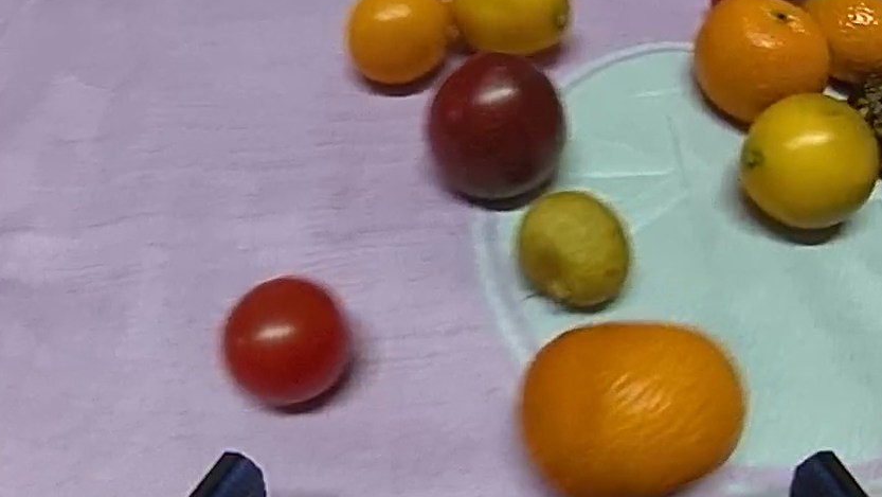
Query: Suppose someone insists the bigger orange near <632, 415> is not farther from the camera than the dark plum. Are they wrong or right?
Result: right
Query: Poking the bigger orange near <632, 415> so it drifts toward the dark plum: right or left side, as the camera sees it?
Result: right
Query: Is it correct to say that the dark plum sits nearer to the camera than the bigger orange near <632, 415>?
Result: no
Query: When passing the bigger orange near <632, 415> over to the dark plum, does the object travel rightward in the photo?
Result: no
